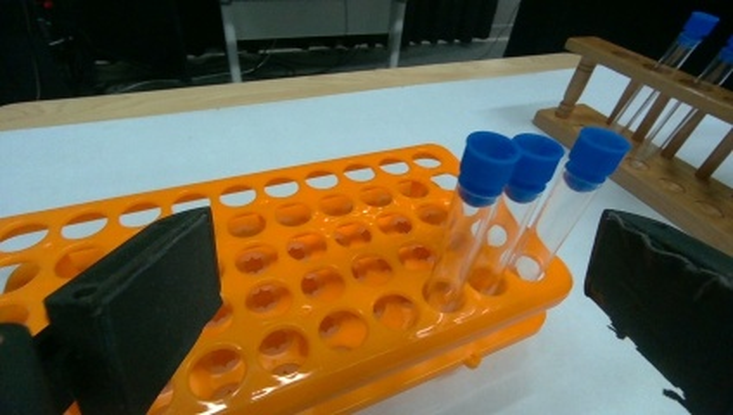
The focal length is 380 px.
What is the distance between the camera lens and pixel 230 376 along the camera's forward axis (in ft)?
0.416

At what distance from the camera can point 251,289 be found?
151 millimetres

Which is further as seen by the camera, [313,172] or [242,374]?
[313,172]

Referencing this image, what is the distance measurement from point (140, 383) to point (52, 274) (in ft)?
0.411

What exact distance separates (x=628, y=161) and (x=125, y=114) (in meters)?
0.467

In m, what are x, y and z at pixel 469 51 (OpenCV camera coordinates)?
(0.668, -1.026, 2.439)

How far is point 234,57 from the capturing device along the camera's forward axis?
155.1cm

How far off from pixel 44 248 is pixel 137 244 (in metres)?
0.131

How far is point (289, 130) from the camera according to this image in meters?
0.336

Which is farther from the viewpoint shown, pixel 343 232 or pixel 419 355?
pixel 343 232

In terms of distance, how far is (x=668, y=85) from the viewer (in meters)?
0.270

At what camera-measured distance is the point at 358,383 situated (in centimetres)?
13.4

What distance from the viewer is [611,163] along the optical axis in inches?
4.92

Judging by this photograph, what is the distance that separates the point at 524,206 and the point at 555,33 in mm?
1433

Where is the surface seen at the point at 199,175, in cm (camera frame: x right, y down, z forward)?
(-12.4, -2.4, 27.8)

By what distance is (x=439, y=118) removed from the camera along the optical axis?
1.237ft

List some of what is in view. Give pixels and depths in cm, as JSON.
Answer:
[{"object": "orange rack", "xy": [286, 286], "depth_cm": 15.3}]

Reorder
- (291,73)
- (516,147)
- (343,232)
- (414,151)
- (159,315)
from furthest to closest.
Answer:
(291,73), (414,151), (343,232), (516,147), (159,315)
